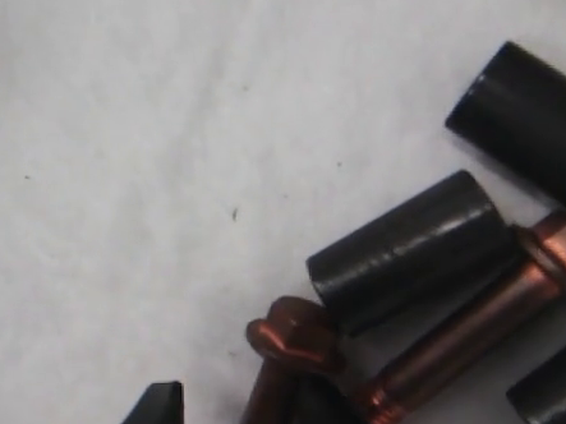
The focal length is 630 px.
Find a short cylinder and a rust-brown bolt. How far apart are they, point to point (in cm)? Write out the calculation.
Short cylinder: pixel (447, 235), depth ≈ 11.0 cm
Rust-brown bolt: pixel (297, 337), depth ≈ 11.5 cm
Difference in the image plane ≈ 3.2 cm
Depth difference = 11.5 − 11.0 = 0.5 cm
Total distance = √(difference in the image plane² + depth difference²) = √(3.2² + 0.5²) = 3.2 cm
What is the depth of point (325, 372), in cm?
11.8
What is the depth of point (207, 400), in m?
0.135
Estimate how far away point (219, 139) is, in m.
0.130
